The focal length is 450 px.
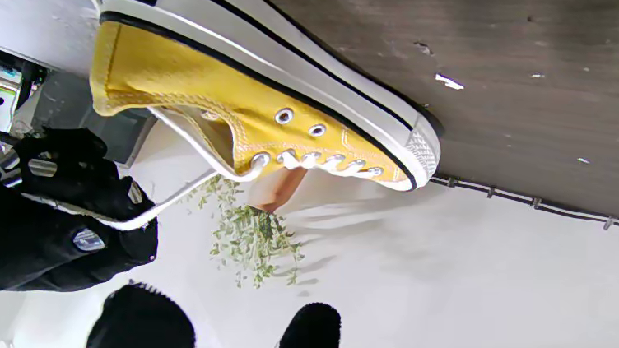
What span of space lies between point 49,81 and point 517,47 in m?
0.886

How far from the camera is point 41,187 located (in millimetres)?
265

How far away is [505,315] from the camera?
1.434 ft

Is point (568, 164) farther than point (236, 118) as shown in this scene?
Yes

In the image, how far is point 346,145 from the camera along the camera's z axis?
0.811 feet

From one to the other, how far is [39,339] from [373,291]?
2.013 ft

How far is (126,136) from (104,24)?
73.2 cm

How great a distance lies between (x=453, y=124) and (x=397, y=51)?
108 millimetres

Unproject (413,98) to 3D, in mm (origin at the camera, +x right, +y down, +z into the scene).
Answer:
(63, -44, 272)

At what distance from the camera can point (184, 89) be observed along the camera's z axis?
0.191 meters

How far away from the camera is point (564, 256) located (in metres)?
0.427

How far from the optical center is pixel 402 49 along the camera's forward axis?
20.5cm

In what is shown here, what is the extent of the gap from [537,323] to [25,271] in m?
0.430

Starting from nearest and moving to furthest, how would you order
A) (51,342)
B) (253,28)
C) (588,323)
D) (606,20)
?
(606,20)
(253,28)
(588,323)
(51,342)

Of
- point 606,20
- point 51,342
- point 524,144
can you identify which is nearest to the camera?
point 606,20

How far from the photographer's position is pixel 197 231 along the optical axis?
69.7 cm

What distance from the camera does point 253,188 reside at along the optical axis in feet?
2.176

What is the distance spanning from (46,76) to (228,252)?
1.622 feet

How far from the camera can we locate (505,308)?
0.439 meters

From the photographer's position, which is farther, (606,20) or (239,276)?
(239,276)

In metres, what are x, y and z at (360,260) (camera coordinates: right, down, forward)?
(0.063, 0.107, 0.544)

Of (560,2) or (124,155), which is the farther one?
(124,155)

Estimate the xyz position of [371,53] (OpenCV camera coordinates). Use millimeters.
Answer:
(31, -57, 224)
